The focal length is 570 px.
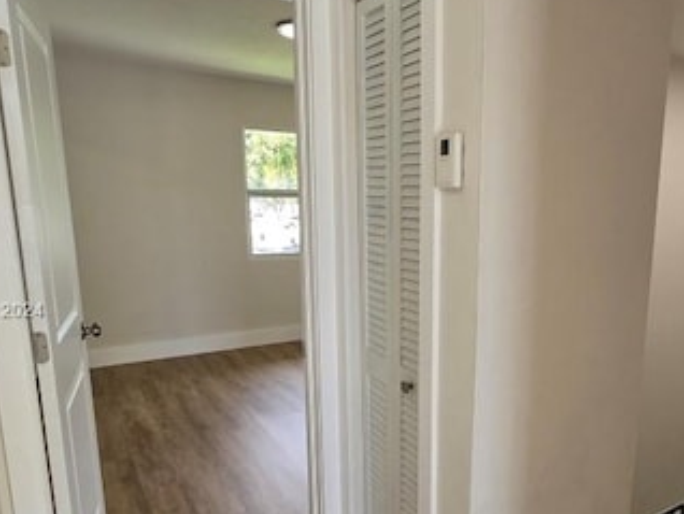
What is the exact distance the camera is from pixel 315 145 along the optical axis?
6.12ft

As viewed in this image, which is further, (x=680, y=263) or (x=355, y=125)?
(x=680, y=263)

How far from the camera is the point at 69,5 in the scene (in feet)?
11.3

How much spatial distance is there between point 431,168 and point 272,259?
4.48 meters

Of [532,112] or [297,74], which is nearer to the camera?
[532,112]

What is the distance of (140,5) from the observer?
3307 mm

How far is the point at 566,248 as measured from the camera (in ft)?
4.61

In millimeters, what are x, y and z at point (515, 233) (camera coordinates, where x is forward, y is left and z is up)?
(1314, -424, 54)

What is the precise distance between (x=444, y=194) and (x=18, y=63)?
1165 mm

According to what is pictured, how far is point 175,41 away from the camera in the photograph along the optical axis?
13.5 feet

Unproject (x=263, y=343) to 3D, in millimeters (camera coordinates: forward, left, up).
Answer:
(5774, 698, -877)

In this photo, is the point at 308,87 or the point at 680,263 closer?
the point at 308,87

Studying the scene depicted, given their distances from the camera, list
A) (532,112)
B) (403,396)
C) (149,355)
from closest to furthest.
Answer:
(532,112), (403,396), (149,355)

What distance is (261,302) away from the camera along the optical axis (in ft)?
18.9

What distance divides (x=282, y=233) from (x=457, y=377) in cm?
463

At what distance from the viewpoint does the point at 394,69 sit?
165cm

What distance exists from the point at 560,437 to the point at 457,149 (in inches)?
33.1

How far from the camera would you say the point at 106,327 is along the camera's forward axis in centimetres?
512

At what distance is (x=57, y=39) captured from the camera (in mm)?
4449

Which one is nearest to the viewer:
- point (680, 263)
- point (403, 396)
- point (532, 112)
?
point (532, 112)

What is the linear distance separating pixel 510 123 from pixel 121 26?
10.5 feet

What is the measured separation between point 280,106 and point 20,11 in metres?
3.99

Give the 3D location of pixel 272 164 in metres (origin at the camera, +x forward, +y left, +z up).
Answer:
(5.80, 0.58, 0.85)
